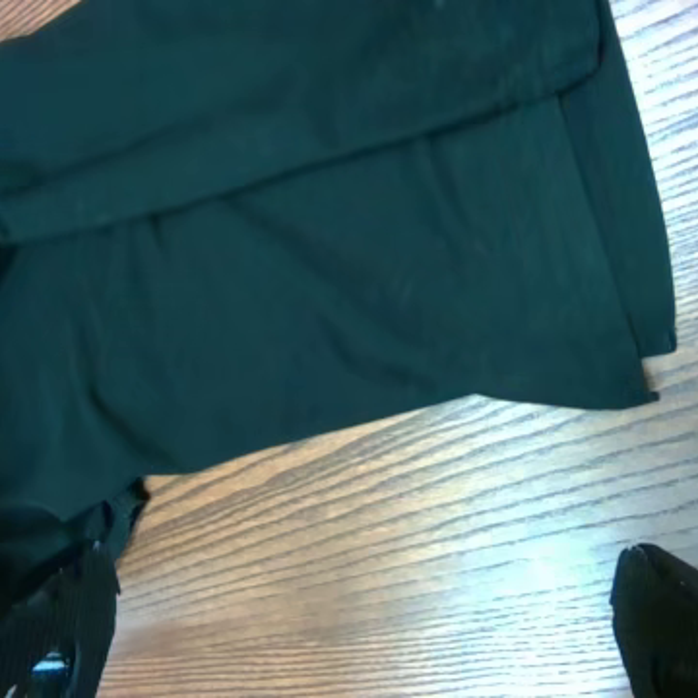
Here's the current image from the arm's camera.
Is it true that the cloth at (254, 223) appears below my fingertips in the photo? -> No.
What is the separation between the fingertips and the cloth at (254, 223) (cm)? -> Around 27.5 centimetres to the cloth.
